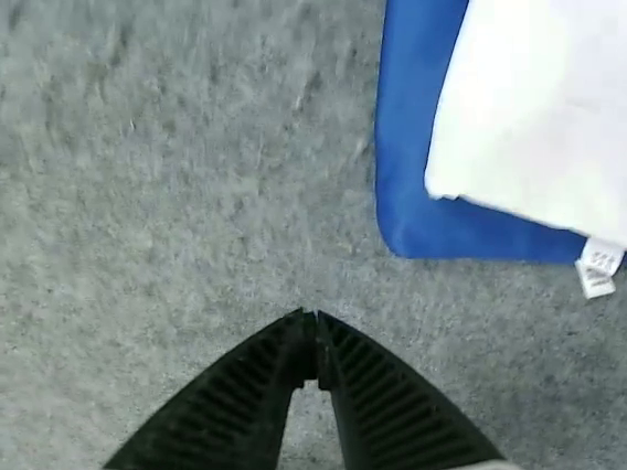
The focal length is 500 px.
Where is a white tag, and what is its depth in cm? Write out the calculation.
Location: (602, 256)
Endpoints: (596, 270), (607, 243)
Apparent size = sqrt((607 - 596)**2 + (270 - 243)**2) = 29 px
Physical size ~ 1.2 cm
Distance = focal length * physical size / apparent size = 500 * 1.2 / 29 = 20.7 cm
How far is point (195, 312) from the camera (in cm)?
25.8
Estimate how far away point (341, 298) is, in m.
0.254
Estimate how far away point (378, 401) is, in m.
0.101
